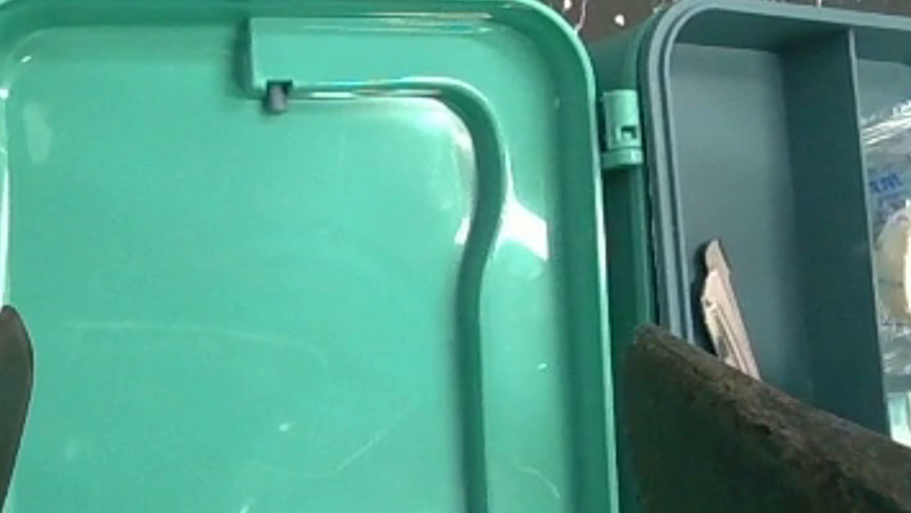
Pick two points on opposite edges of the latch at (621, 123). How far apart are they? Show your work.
Actual size: about 1.8 cm
Edges: (621, 91), (621, 165)
Size in pixels = 165 - 91 = 74 px
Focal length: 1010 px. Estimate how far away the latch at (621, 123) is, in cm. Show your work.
Depth = focal length * actual size / size in pixels = 1010 * 1.8 / 74 = 24.6 cm
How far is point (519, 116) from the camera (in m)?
0.261
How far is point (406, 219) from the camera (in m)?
0.260
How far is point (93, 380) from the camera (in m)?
0.242
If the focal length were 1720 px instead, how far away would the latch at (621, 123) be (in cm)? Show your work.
Depth = focal length * actual size / size in pixels = 1720 * 1.8 / 74 = 41.8 cm
